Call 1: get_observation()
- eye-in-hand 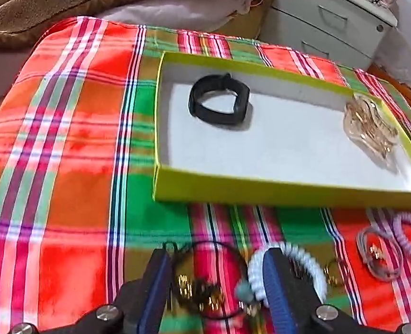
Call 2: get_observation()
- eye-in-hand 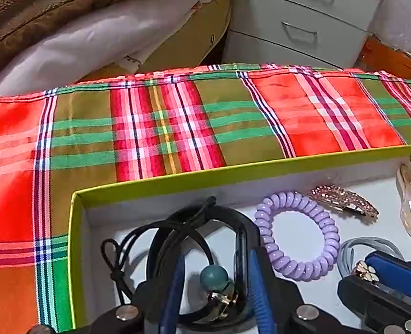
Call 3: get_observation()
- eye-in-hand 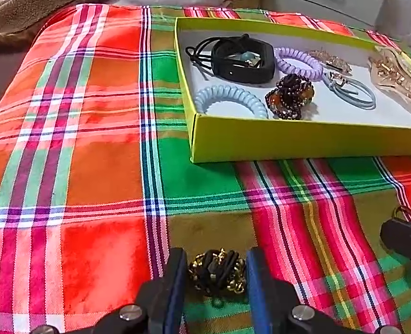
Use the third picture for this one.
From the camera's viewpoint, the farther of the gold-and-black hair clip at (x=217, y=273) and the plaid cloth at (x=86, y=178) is the plaid cloth.
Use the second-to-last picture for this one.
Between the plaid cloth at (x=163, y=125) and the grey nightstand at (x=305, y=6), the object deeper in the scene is the grey nightstand.
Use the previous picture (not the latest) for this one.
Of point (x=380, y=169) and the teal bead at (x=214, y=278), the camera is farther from point (x=380, y=169).
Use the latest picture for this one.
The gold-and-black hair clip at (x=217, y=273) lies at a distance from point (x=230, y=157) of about 70 mm.
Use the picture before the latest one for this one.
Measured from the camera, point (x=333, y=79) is 265 mm away.
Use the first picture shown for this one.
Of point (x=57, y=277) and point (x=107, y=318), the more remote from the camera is point (x=57, y=277).
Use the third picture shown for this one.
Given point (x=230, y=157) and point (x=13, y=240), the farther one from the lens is point (x=230, y=157).
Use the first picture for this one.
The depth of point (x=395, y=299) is 181 mm.
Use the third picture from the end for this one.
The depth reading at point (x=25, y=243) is 149 mm.
